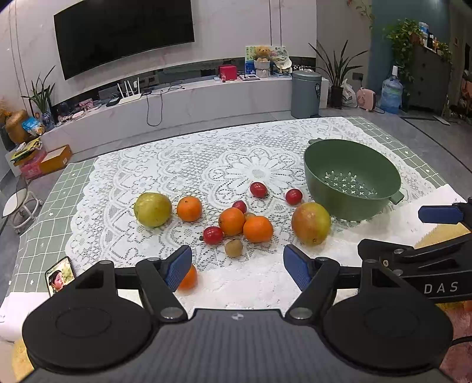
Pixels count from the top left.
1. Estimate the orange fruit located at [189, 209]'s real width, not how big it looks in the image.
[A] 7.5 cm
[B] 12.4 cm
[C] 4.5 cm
C
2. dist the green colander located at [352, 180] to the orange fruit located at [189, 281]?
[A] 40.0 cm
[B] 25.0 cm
A
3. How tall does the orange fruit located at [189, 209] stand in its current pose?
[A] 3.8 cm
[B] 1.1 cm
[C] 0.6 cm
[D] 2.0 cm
A
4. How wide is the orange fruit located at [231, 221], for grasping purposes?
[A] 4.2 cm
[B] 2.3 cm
A
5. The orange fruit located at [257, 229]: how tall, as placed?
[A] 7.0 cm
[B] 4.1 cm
B
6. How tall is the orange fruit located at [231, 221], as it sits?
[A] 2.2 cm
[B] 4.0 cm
B
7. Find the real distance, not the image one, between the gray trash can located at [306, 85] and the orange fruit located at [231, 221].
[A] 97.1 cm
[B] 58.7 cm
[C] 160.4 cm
C
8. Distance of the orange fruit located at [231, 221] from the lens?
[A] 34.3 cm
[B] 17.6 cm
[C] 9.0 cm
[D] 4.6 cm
A
